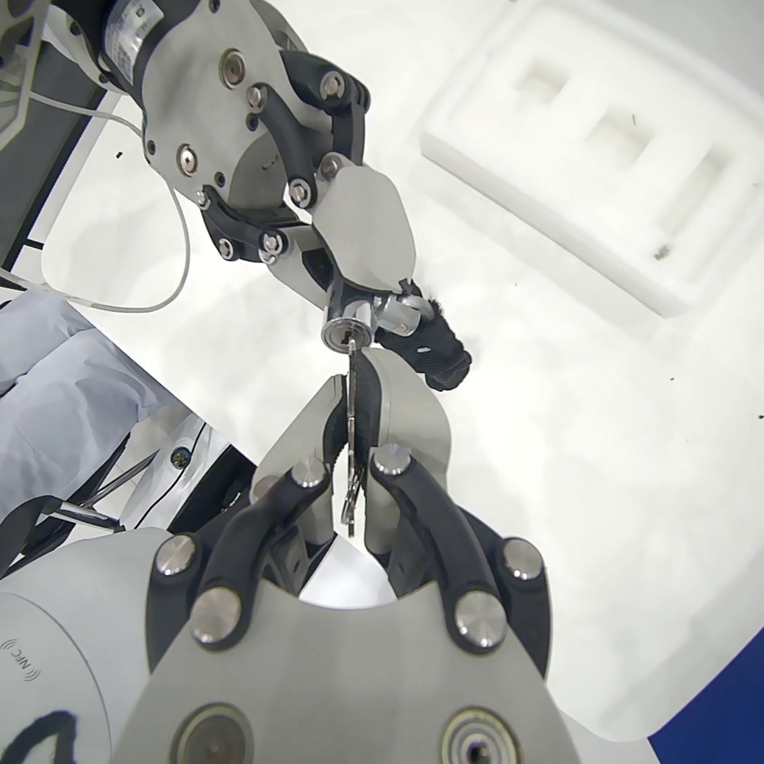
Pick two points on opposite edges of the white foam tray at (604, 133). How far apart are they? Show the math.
Actual size ≈ 20.6 cm
Edge pixels: (549, 237), (679, 45)
Size in pixels = √((679 − 549)² + (237 − 45)²) = 232 px
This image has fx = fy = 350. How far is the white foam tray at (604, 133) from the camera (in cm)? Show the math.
Distance = focal length × actual size / size in pixels = 350 × 20.6 / 232 = 31.1 cm
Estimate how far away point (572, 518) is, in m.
0.34
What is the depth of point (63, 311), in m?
0.59
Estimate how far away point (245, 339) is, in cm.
42.5
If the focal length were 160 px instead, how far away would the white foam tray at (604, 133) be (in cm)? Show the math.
Distance = focal length × actual size / size in pixels = 160 × 20.6 / 232 = 14.2 cm
